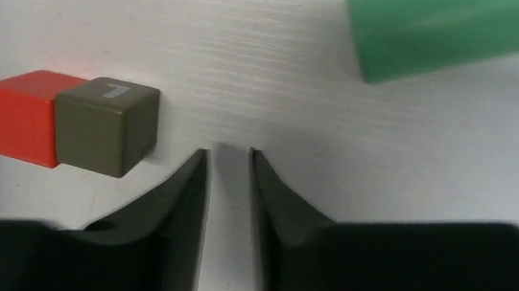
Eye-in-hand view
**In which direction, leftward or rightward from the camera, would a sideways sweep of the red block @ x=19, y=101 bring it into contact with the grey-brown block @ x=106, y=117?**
Rightward.

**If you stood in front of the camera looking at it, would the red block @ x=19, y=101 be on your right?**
Yes.

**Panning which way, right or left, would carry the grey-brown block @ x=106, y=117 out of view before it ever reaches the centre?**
Right.

